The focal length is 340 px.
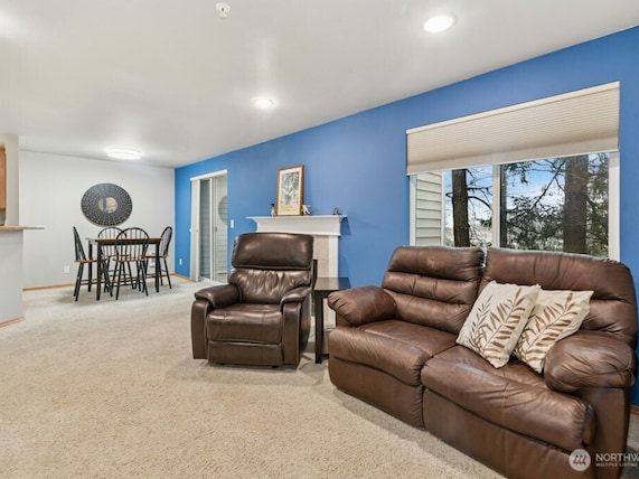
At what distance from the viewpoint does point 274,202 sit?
4949mm

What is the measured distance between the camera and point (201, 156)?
20.3 feet

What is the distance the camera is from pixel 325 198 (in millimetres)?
4187

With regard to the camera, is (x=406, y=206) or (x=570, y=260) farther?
(x=406, y=206)

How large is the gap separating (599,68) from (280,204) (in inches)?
139

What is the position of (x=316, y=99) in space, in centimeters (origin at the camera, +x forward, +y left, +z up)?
(336, 3, 137)

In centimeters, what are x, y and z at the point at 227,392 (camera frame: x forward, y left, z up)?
(234, 62, -104)

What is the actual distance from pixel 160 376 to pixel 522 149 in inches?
126

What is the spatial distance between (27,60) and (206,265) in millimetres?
4667

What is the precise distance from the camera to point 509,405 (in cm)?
149

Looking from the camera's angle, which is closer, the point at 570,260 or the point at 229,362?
the point at 570,260

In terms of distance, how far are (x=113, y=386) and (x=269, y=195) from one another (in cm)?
320

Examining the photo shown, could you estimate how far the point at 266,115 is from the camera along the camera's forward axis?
3890 millimetres

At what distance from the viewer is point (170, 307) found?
4707 mm

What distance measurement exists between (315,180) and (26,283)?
5.40 m

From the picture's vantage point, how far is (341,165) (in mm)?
3948

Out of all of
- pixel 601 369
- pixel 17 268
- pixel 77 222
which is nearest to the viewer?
pixel 601 369

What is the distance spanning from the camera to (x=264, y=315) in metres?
2.64

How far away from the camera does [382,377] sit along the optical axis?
6.70ft

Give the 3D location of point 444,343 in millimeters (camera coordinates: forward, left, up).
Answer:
(2060, -755, -622)

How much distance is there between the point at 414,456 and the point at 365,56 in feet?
8.35

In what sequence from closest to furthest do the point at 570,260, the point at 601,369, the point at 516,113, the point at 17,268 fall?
the point at 601,369
the point at 570,260
the point at 516,113
the point at 17,268

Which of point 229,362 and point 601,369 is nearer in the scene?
point 601,369
